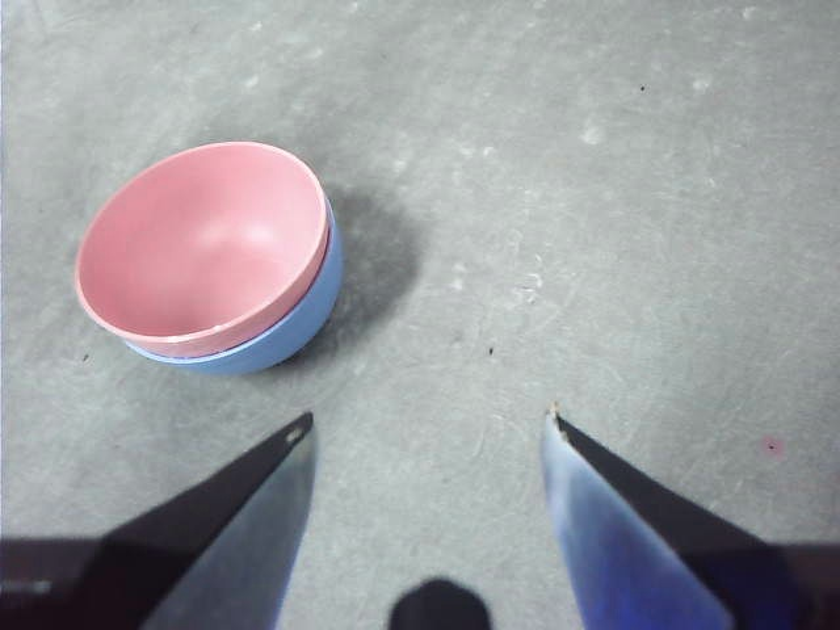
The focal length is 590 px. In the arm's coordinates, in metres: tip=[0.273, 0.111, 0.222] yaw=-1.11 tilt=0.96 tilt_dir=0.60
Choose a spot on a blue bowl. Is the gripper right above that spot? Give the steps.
Blue bowl: pixel (272, 347)
Going straight down, the gripper lands at: (498, 580)
Gap right in the picture ≈ -0.113 m
Gap up in the picture ≈ 0.107 m
Picture right, in the arm's axes = (cos(yaw), sin(yaw)) = (cos(-1.11), sin(-1.11)) = (0.445, -0.896)
Picture up, in the arm's axes = (-sin(yaw), cos(yaw)) = (0.896, 0.445)
Move = gap right · picture right + gap up · picture up = -0.113 · (0.445, -0.896) + 0.107 · (0.896, 0.445) = (0.046, 0.149) m
New position = tip + move = (0.273, 0.111) + (0.046, 0.149) = (0.319, 0.260) m
Distance to move = √(0.046² + 0.149²) = 0.156 m
Lined up (within 0.02 m)? 0.156 ≥ 0.02, so no
